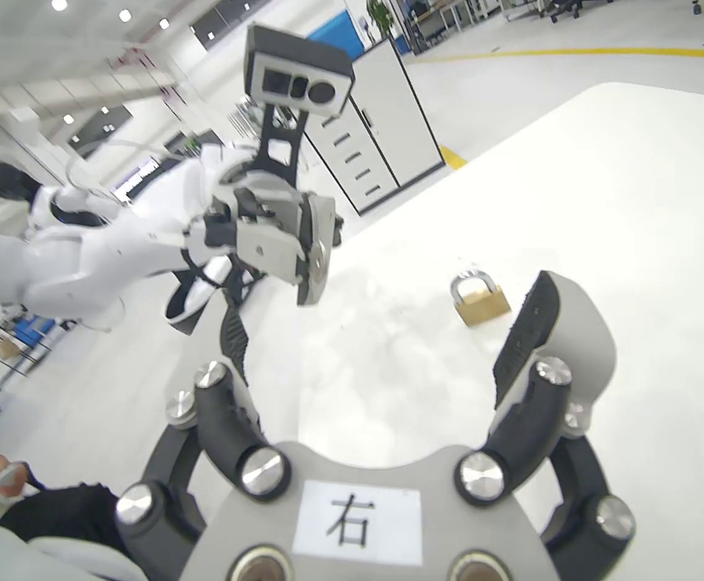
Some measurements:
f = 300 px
Q: How far would I have to move to get from pixel [471, 146] to the white table at [611, 208] in a straight line? Use a full sentence.
A: The distance from pixel [471, 146] to the white table at [611, 208] is 7.3 ft.
Q: How distant is the lock at [479, 303] from pixel [180, 50]? Use a full sentence.
A: Taking depth into account, pixel [180, 50] and the lock at [479, 303] are 25.3 ft apart.
Q: Give me the range from the camera to the white table at [611, 208]. Use a full sentence.
A: Looking through the camera, the white table at [611, 208] is about 0.9 ft away.
